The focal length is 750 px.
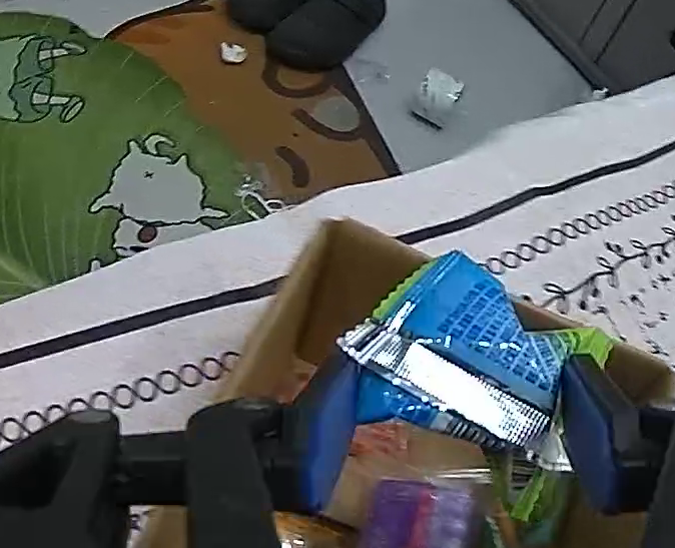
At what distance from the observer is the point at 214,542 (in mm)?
73

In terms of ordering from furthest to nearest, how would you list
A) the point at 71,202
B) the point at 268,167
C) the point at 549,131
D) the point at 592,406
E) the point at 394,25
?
the point at 394,25
the point at 268,167
the point at 71,202
the point at 549,131
the point at 592,406

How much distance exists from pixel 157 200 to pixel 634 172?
2.093 ft

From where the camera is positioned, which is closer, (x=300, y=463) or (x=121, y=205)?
(x=300, y=463)

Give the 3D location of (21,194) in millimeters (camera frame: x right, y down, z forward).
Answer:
(-406, -90, 888)

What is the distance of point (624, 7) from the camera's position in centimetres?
124.1

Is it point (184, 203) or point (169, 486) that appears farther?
point (184, 203)

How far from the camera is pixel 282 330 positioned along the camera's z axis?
0.278 meters

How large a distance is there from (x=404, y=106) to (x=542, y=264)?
80.8cm

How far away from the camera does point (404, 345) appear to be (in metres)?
0.148

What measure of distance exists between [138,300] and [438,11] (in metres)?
1.181

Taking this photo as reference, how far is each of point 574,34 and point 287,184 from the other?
0.726 metres

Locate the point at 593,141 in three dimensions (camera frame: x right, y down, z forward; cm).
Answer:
(17.2, -8.8, 47.7)

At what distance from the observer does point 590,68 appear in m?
1.352

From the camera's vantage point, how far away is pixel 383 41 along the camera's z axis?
1261 millimetres

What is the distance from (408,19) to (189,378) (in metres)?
1.134

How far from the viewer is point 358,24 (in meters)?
1.192

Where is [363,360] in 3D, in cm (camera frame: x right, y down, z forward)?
(0.5, 1.7, 14.4)

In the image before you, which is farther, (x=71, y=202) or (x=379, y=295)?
(x=71, y=202)

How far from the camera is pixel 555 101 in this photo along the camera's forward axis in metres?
1.287

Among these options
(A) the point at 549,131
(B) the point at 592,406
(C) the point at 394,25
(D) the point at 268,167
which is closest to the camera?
(B) the point at 592,406

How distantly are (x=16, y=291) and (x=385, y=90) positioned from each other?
666 millimetres

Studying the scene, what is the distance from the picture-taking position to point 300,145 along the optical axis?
41.69 inches
